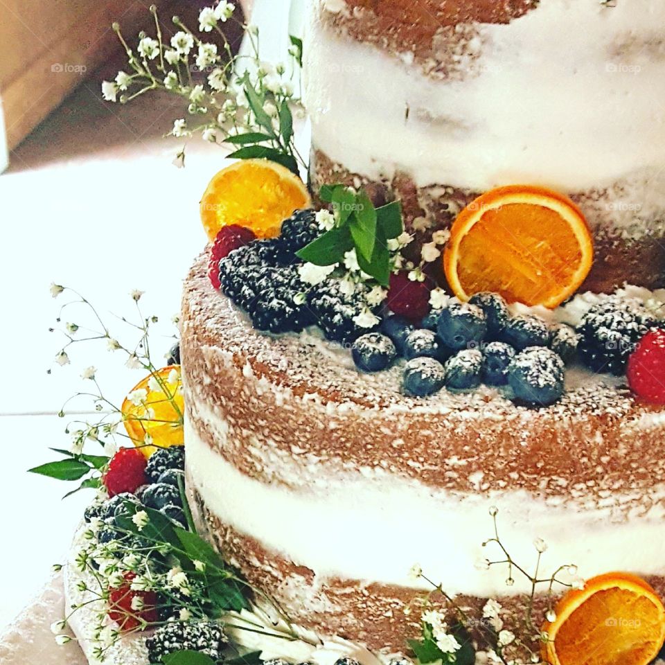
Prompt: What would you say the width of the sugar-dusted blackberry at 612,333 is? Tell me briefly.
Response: 0.025 meters wide.

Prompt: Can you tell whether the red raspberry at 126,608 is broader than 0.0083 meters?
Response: Yes.

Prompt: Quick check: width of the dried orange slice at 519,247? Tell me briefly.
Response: Best guess: 0.044 meters.

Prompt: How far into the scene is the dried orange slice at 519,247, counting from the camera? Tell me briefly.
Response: I'd say 0.460 meters.

